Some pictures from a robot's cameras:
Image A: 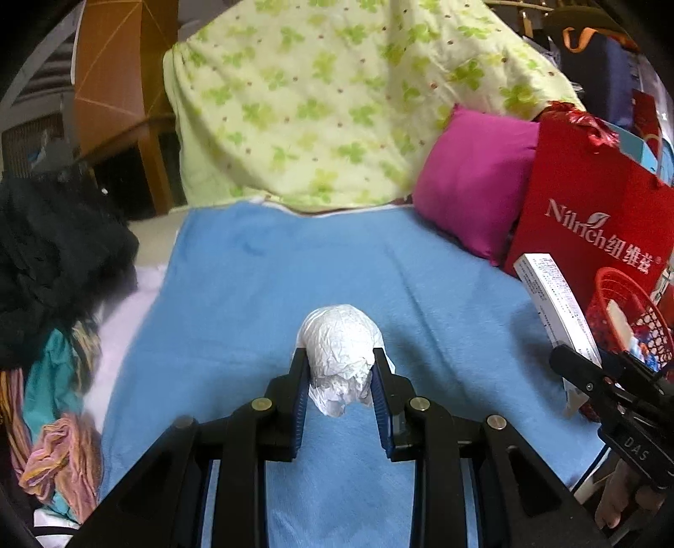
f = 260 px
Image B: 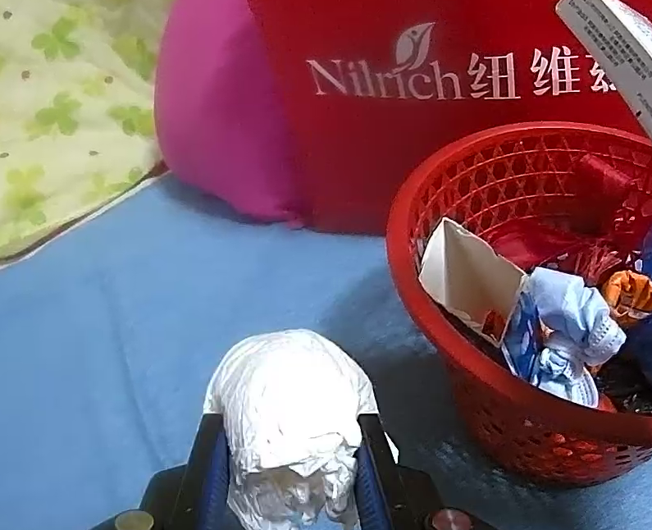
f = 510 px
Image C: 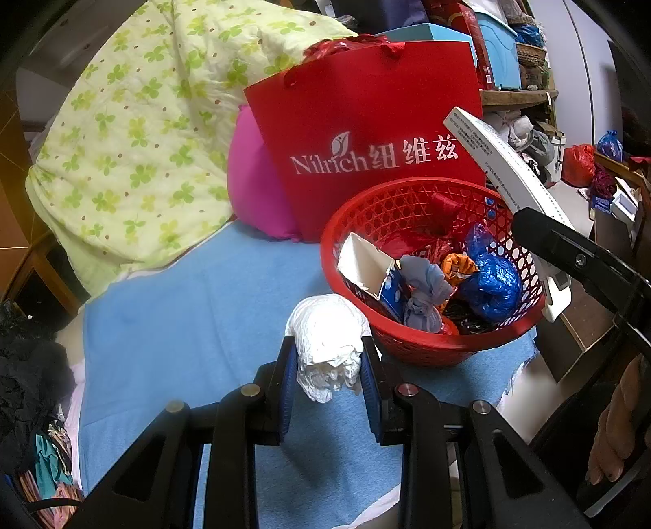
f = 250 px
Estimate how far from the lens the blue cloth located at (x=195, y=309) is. 0.47m
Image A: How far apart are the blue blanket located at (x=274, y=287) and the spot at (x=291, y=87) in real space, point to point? 0.79m
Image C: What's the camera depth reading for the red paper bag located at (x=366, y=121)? 0.27m
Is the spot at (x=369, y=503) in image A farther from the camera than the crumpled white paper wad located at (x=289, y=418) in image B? Yes
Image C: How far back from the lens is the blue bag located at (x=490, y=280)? 0.20m
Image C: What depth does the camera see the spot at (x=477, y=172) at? 0.29m
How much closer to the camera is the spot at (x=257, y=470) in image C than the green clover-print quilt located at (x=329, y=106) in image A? 0.58m
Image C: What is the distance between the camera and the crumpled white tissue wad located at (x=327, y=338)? 0.10m
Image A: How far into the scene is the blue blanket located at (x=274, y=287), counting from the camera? 0.48m
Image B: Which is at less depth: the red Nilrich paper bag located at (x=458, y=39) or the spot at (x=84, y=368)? The red Nilrich paper bag located at (x=458, y=39)
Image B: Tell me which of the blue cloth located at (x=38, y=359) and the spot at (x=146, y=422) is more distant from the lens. The blue cloth located at (x=38, y=359)
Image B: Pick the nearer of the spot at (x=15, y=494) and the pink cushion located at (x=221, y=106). The spot at (x=15, y=494)
